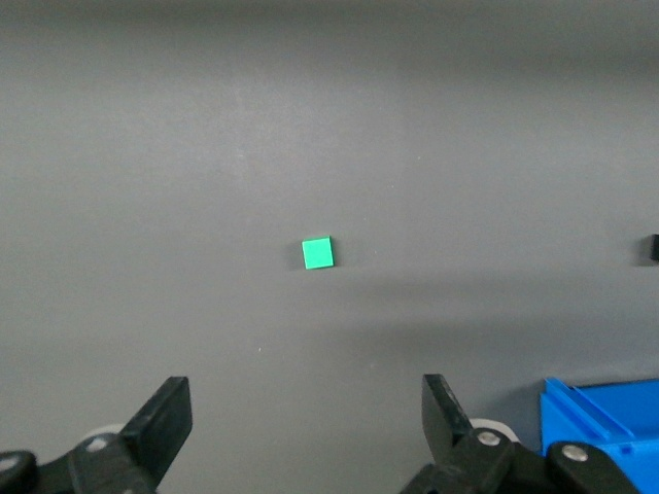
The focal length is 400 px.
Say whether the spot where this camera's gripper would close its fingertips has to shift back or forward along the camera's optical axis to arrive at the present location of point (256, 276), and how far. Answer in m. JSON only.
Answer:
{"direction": "forward", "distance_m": 0.381}

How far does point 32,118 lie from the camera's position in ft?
1.689

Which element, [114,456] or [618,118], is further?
[618,118]

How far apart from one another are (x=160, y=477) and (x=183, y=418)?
0.073ft

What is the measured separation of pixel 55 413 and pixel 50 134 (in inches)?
15.50

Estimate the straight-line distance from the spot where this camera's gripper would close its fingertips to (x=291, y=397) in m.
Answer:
0.433

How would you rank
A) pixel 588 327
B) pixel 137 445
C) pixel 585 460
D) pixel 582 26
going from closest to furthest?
pixel 585 460
pixel 137 445
pixel 582 26
pixel 588 327

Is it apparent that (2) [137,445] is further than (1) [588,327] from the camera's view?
No

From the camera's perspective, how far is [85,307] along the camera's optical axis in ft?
1.808

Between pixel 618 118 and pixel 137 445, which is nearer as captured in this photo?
pixel 137 445

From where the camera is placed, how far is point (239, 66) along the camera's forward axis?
1.658 ft

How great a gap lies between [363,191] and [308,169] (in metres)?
0.079

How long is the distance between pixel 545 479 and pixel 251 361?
1.652 ft

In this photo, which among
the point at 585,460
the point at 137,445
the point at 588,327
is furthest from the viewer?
the point at 588,327

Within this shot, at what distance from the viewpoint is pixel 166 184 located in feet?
1.730

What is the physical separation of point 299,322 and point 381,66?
354 millimetres

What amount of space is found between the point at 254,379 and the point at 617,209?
54.7cm

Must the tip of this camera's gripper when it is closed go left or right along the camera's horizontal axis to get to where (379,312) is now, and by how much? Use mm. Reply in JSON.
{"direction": "right", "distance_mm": 75}

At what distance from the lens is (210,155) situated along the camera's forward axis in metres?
0.522

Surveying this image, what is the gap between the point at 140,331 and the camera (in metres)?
0.556

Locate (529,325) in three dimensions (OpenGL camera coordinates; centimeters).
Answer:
(27.4, -10.3, -55.2)

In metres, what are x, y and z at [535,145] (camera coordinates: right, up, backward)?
(0.266, 0.138, -0.518)

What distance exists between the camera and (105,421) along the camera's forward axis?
57.5 cm

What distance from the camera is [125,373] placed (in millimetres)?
564

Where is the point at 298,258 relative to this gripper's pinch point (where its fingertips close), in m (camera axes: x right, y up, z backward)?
(-0.036, 0.052, -0.377)

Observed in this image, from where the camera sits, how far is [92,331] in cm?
55.6

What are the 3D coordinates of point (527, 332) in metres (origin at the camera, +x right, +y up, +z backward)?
(0.272, -0.114, -0.553)
